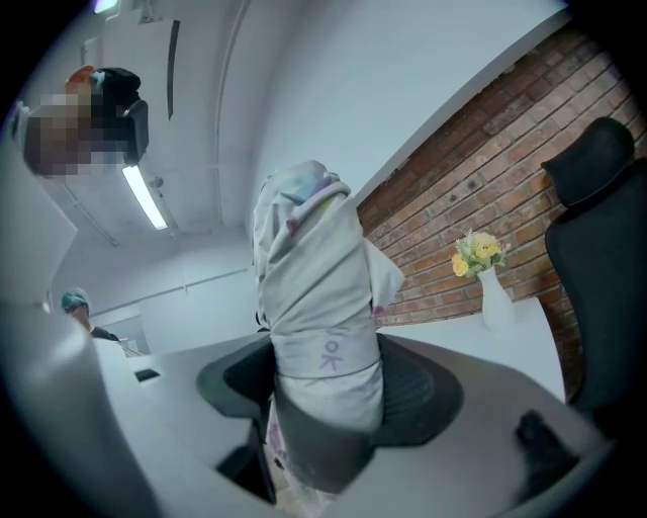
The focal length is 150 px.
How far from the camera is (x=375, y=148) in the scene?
19.91 inches

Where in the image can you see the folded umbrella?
(312, 272)

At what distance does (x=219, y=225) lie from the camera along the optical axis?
290.3 centimetres

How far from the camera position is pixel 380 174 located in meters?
0.56

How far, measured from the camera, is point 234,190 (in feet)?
7.27

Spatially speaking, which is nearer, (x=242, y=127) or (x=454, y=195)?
(x=454, y=195)

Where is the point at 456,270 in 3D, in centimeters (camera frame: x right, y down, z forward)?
(37.2, 3.5, 35.7)

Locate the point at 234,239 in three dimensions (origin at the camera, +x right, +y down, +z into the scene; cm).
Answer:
(-199.9, -41.5, 299.1)

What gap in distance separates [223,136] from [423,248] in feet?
7.55

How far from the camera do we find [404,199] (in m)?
0.61

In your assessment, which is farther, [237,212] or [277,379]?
[237,212]

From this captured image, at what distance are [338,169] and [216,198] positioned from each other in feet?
8.90

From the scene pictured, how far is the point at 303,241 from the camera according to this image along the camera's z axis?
7.5cm

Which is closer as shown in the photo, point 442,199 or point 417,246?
point 442,199

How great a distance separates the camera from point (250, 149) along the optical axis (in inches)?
67.00

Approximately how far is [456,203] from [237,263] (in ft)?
10.98

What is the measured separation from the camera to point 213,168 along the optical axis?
1.65 meters

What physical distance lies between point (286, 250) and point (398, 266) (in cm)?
74.2
